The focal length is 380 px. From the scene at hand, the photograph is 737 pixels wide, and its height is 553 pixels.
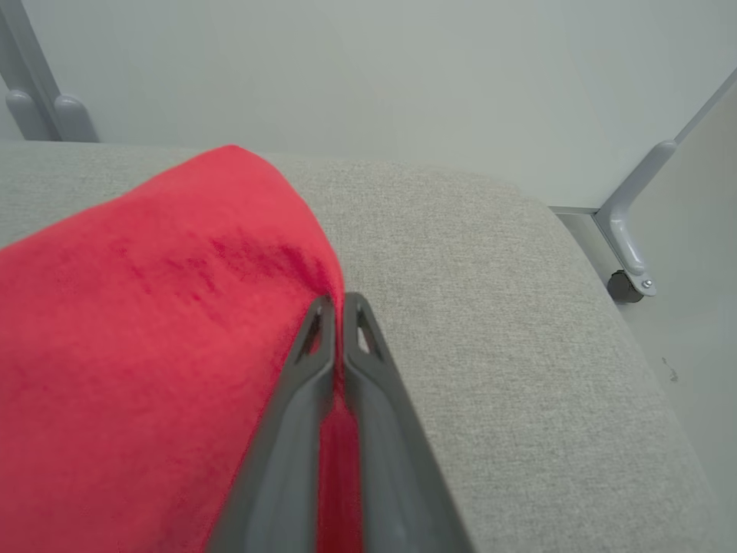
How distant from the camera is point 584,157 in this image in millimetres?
695

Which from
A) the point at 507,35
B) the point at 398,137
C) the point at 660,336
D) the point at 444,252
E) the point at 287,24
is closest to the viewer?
the point at 444,252

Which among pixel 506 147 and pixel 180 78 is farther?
pixel 506 147

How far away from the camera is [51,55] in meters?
0.418

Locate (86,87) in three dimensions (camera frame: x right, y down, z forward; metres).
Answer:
(-0.375, -0.254, 0.456)

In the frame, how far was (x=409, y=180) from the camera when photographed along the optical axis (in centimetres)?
28.0

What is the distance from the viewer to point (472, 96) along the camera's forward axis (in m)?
0.565

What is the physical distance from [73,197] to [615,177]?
2.757 feet

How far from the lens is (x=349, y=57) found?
49.0 centimetres

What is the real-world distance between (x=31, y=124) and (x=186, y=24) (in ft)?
0.948

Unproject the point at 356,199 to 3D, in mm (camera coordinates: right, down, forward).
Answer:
(-8, -52, 257)

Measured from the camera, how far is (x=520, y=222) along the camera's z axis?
0.267 meters

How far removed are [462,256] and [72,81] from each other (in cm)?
55.1

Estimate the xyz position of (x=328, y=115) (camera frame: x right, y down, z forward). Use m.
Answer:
(-0.058, -0.236, 0.552)

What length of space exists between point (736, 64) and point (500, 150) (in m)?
0.348

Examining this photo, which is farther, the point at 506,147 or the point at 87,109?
the point at 506,147

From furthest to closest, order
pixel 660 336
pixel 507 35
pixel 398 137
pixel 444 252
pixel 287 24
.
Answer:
pixel 660 336 → pixel 398 137 → pixel 507 35 → pixel 287 24 → pixel 444 252

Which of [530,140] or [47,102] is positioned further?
[530,140]

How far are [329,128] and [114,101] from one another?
305 millimetres

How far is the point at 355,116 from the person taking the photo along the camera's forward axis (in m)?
0.559

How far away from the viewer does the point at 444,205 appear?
0.264 metres

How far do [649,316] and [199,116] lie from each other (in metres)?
0.828

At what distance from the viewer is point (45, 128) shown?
1.620 feet
